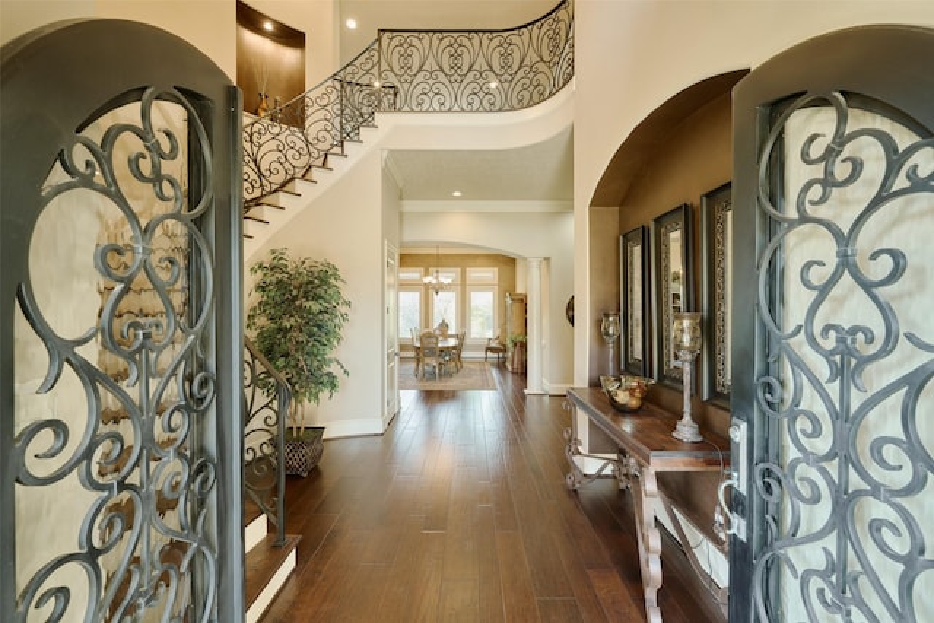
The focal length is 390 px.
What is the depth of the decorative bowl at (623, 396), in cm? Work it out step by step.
Edge pixels: (600, 382), (654, 382)
Real size ≈ 33.8 cm
Size in pixels = 654 - 600 = 54 px
Depth = focal length · real size / size in pixels = 390 · 33.8 / 54 = 244.1 cm
